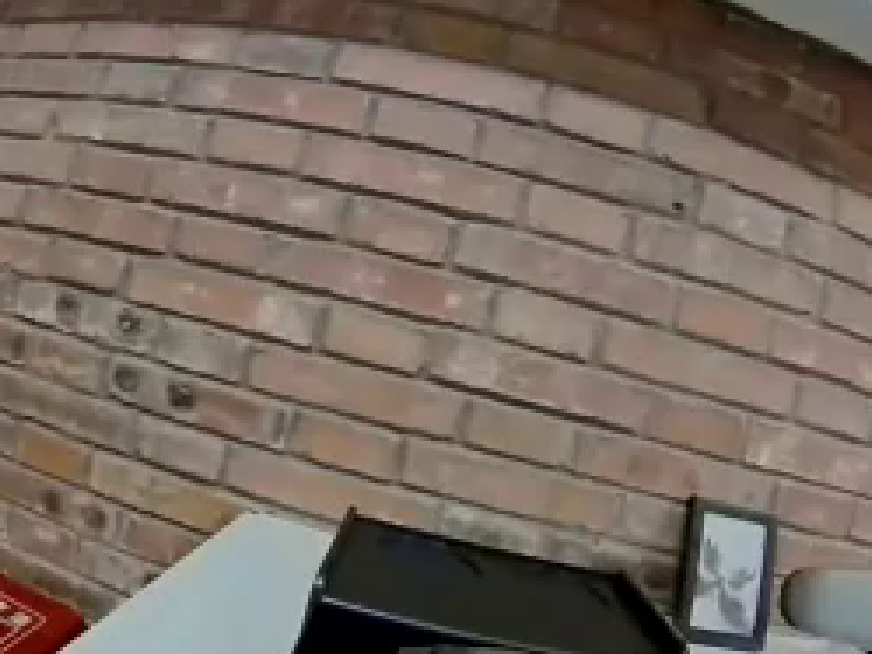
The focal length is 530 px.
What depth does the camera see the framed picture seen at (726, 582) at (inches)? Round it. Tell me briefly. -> It's 19 inches away.
